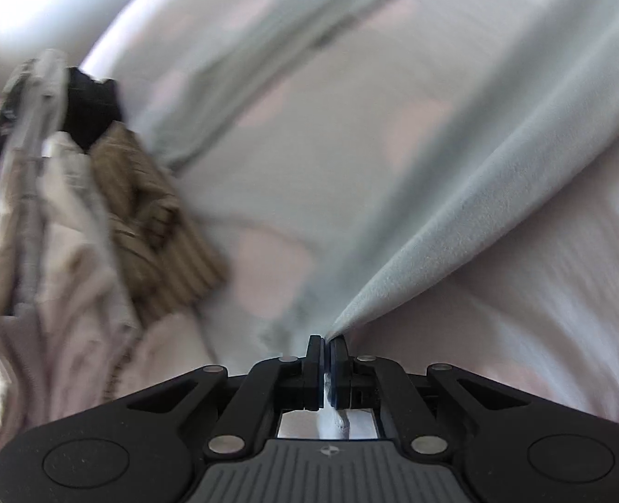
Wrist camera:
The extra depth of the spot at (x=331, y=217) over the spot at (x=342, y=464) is 0.182 meters.
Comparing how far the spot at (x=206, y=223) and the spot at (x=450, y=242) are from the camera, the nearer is the spot at (x=450, y=242).
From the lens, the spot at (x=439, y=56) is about 0.224 meters away.
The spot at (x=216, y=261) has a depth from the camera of 0.258 meters.
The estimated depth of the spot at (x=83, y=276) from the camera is 0.189 meters.
